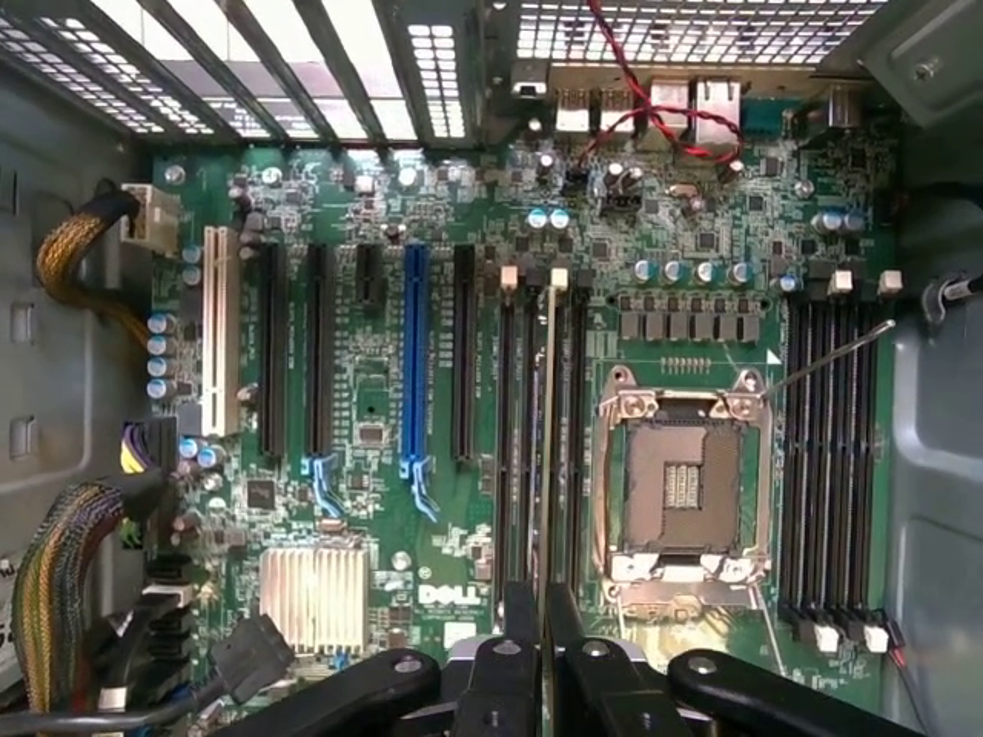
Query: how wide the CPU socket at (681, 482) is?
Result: Maybe 0.078m.
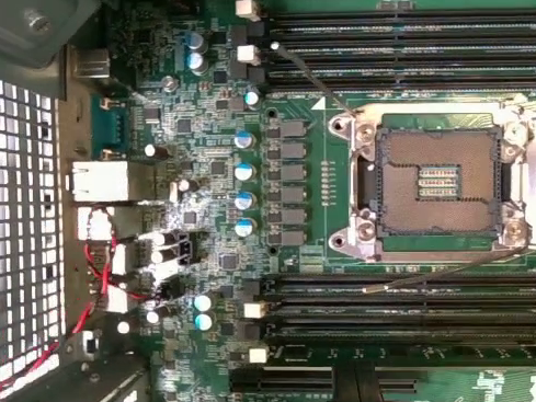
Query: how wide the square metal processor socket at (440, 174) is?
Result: Maybe 0.058m.
